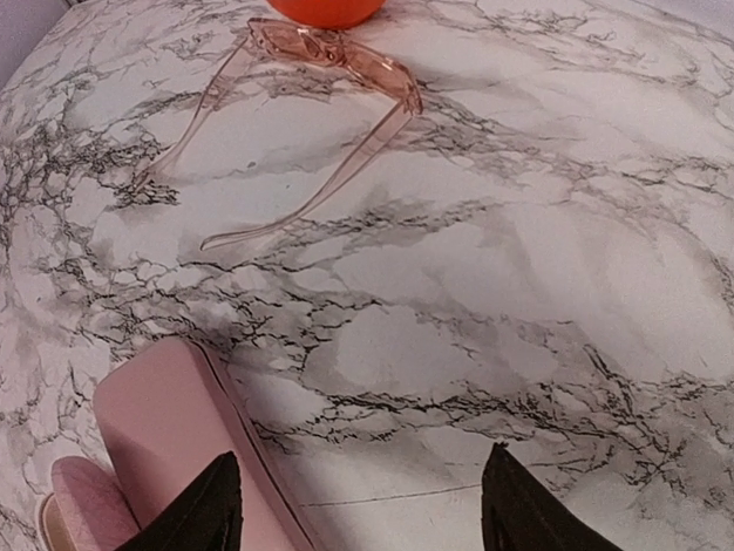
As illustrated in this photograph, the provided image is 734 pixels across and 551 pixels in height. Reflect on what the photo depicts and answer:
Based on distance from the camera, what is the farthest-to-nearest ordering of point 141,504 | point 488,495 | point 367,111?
point 367,111 → point 141,504 → point 488,495

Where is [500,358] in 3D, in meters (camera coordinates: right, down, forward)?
(0.062, 0.039, 0.180)

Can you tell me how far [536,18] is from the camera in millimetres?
261

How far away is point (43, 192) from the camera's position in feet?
0.932

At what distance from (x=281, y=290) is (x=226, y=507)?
138 millimetres

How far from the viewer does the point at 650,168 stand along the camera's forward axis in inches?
7.93

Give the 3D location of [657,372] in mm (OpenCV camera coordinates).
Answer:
(145, 48, 163)

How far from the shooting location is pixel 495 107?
0.232 meters

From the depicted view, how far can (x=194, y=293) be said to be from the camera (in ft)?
0.716

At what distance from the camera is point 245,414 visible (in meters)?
0.182

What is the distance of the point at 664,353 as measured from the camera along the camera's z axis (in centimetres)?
16.5

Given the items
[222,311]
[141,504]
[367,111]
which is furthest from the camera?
[367,111]

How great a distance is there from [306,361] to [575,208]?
164 millimetres

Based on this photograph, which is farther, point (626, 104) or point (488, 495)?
point (626, 104)

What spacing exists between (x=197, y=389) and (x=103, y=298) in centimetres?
12.3

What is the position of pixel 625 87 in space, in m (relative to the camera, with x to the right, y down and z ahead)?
(0.184, -0.132, 0.225)

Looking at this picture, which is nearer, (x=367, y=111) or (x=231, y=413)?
(x=231, y=413)

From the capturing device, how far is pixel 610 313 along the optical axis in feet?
0.583

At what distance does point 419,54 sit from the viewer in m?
0.259

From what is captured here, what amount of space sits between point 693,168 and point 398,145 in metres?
0.196

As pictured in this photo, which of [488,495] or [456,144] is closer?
[488,495]

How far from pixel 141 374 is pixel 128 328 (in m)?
0.062

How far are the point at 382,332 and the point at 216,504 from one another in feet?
0.419
